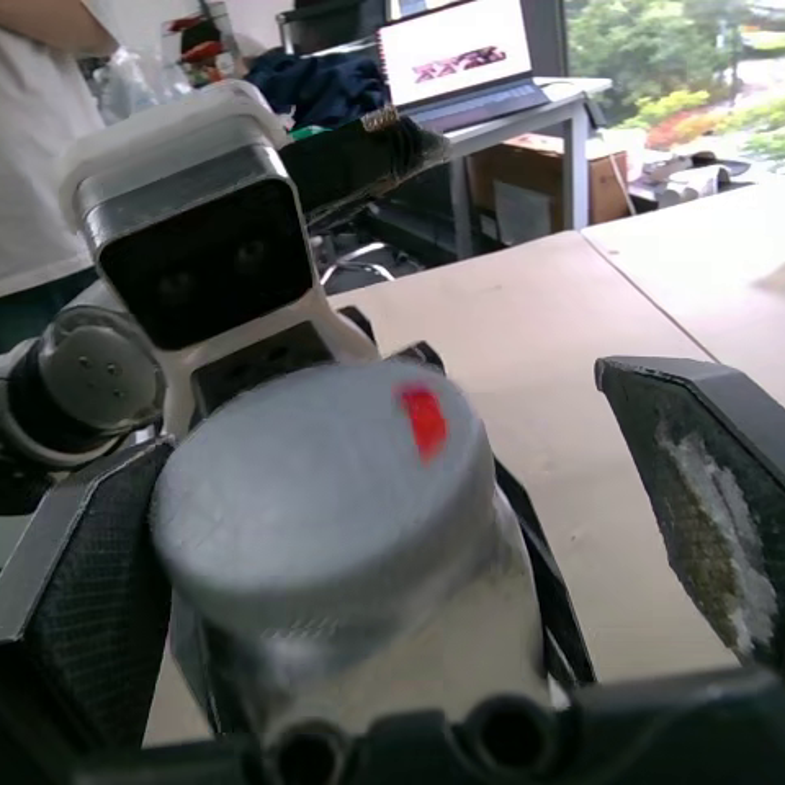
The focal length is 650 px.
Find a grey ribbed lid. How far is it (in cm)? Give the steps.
Position in the image: (308, 519)
Endpoints: (156, 543), (491, 460)
Apparent size = sqrt((491 - 156)**2 + (543 - 460)**2) = 345 px
Real size ~ 4.6 cm
Distance from the camera = focal length * real size / apparent size = 650 * 4.6 / 345 = 8.7 cm
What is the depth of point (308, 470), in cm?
8.8
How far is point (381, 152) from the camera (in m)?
0.160
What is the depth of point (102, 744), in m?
0.067
